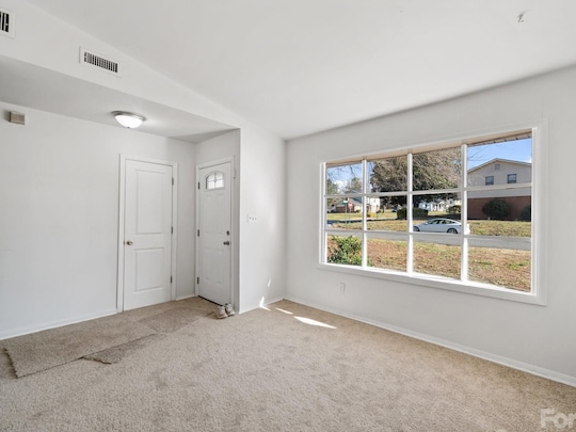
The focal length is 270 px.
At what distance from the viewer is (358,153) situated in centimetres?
357

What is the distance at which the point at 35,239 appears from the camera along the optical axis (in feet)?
11.2

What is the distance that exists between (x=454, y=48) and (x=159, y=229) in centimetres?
428

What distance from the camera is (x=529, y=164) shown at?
232 cm

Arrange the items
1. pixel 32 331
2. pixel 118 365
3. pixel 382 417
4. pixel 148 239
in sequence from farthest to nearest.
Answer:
pixel 148 239 → pixel 32 331 → pixel 118 365 → pixel 382 417

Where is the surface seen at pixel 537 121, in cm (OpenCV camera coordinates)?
(219, -83, 223)

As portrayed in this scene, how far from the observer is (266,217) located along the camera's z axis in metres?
4.22

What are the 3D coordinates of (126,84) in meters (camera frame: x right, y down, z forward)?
(-1.59, -1.31, 2.86)

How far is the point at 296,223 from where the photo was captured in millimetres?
4358

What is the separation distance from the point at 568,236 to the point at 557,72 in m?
1.39

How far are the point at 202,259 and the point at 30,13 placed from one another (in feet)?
10.9

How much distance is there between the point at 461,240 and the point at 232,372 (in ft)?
8.40

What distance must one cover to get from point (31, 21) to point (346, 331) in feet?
13.5

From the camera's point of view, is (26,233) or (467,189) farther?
(26,233)

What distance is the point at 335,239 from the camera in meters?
4.01

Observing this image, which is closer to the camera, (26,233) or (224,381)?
(224,381)

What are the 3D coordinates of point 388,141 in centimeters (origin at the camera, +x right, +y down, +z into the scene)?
(125, -92, 326)

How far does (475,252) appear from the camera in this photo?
2.73 m

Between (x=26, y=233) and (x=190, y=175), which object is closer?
(x=26, y=233)

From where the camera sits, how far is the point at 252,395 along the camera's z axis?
6.89 ft

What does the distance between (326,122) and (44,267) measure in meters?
3.85

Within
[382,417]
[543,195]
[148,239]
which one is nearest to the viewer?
[382,417]

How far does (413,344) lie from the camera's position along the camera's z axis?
2821mm
